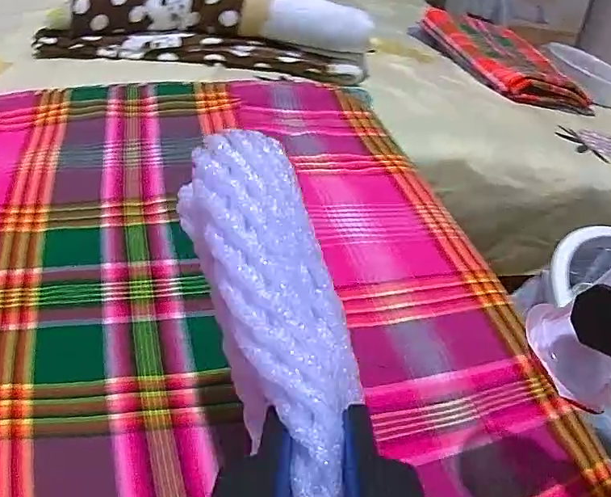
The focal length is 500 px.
estimated depth of the spot at 203,306:
0.243 m
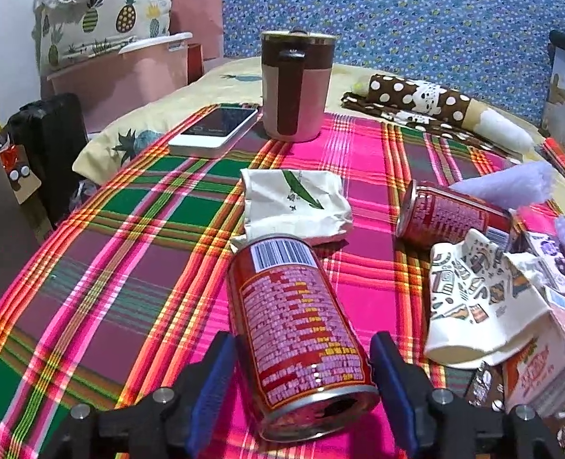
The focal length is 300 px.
estimated depth of the spot at 227,101:
0.720 m
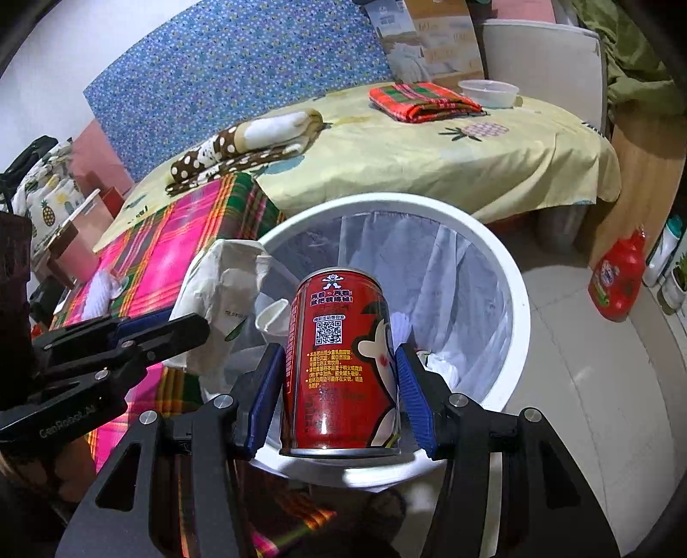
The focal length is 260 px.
estimated depth of the spot at 314,99:
1.070 m
